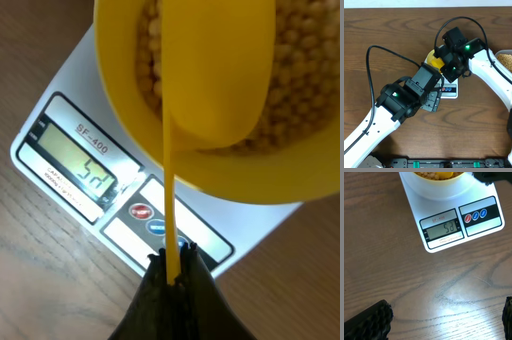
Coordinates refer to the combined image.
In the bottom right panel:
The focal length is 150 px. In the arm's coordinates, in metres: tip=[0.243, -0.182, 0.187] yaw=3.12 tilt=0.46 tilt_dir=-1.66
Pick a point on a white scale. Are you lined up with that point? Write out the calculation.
White scale: pixel (456, 223)
Going straight down, the gripper lands at: (443, 273)
Error right in the picture ≈ 0.021 m
Error up in the picture ≈ 0.091 m
Picture right, in the arm's axes = (cos(yaw), sin(yaw)) = (cos(3.12), sin(3.12)) = (-1.000, 0.022)
Picture up, in the arm's axes = (-sin(yaw), cos(yaw)) = (-0.022, -1.000)
Move = error right × picture right + error up × picture up = 0.021 × (-1.000, 0.022) + 0.091 × (-0.022, -1.000) = (-0.023, -0.091) m
Goal = tip + move = (0.243, -0.182) + (-0.023, -0.091) = (0.220, -0.273) m
Distance to move = √((-0.023)² + (-0.091)²) = 0.094 m
Lined up (within 0.02 m)? 0.094 ≥ 0.02, so no
